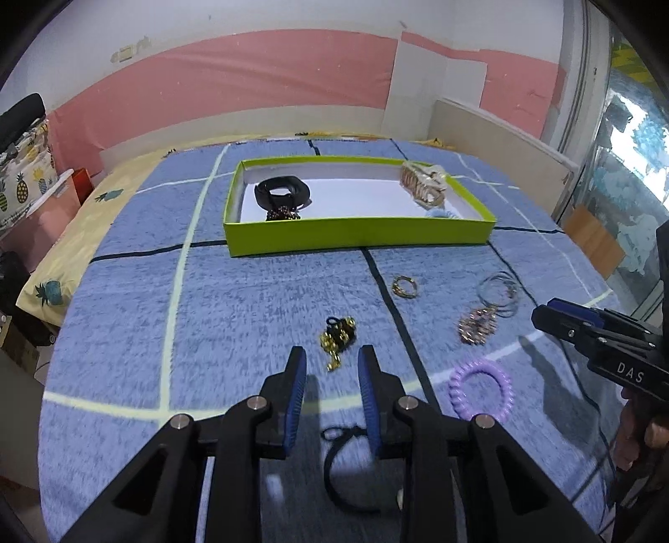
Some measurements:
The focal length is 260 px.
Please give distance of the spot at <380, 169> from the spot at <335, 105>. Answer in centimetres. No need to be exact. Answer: 116 centimetres
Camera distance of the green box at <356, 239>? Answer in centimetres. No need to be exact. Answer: 22 centimetres
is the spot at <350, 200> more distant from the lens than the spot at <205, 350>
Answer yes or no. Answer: Yes
